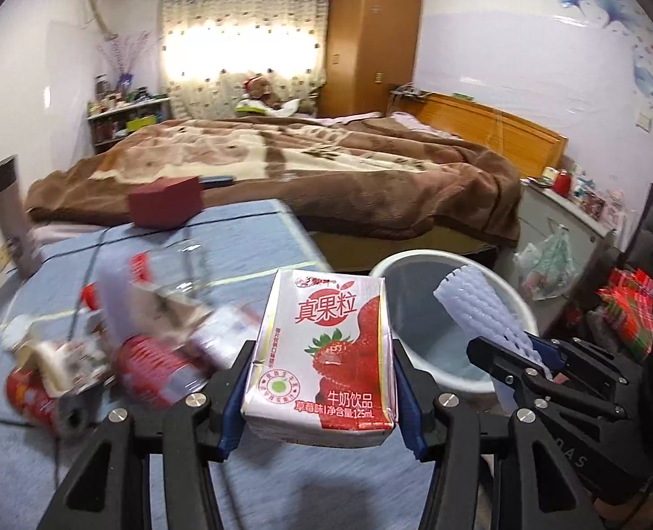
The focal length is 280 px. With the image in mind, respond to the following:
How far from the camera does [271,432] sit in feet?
0.27

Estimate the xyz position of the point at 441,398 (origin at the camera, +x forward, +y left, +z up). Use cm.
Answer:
(7.3, -3.6, -4.1)

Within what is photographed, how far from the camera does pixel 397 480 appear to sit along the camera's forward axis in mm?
153

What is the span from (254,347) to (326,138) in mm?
1273

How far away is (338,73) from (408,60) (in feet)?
2.00

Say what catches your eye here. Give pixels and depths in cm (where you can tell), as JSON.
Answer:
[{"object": "blue tablecloth", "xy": [252, 252], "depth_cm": 36.1}, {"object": "strawberry milk carton", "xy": [324, 351], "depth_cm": 9.6}, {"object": "red box", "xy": [164, 207], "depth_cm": 35.5}, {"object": "tall grey cylinder", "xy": [10, 215]}, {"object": "clear bottle", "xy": [157, 373]}, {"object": "brown blanket", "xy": [324, 162], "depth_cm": 88.8}]

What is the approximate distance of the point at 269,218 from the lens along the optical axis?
1.438ft

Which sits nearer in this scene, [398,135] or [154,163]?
[154,163]

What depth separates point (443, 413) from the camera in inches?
2.68

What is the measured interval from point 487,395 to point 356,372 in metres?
0.21

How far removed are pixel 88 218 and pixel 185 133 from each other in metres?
0.87

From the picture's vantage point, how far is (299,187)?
2.198 ft

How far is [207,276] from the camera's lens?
1.028 feet

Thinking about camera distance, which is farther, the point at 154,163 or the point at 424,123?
the point at 424,123

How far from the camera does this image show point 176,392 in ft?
0.49

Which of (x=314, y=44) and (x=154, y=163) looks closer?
(x=154, y=163)

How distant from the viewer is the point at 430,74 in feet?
5.53

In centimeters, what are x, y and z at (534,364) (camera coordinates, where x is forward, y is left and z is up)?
(10.9, -11.1, -5.1)
